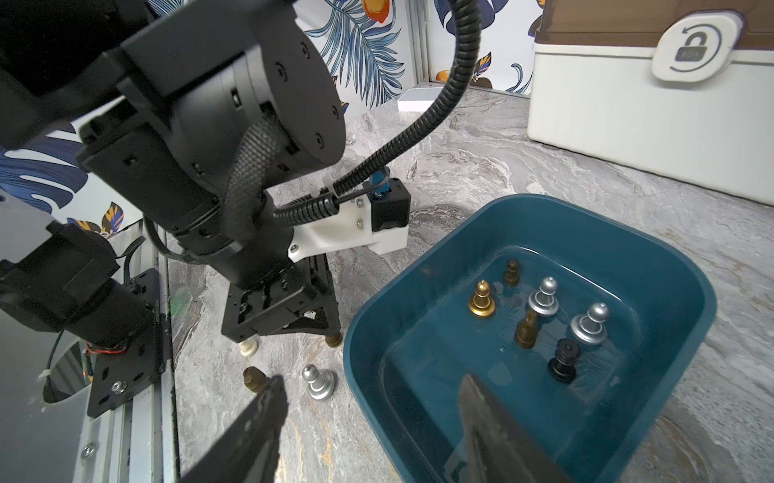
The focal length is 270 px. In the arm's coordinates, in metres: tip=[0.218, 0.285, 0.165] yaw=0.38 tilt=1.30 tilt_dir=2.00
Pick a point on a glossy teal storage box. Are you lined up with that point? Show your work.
Glossy teal storage box: at (417, 341)
Where the gripper would land if lowered vertically: (410, 457)
Offset right in the image ≈ 0.009 m
Offset up in the image ≈ 0.093 m
Image right, in the arm's axes = (cos(yaw), sin(yaw)) = (cos(0.38), sin(0.38)) = (0.929, 0.371)
Image up, in the arm's axes = (-sin(yaw), cos(yaw)) = (-0.371, 0.929)
Move = offset right * image right + offset up * image up = 0.009 * (0.929, 0.371) + 0.093 * (-0.371, 0.929) = (-0.026, 0.090) m
New position = tip + move = (0.218, 0.285) + (-0.026, 0.090) = (0.192, 0.375) m
Distance to move = sqrt((-0.026)^2 + 0.090^2) = 0.094 m
Lined up (within 0.02 m)? 0.094 >= 0.02, so no
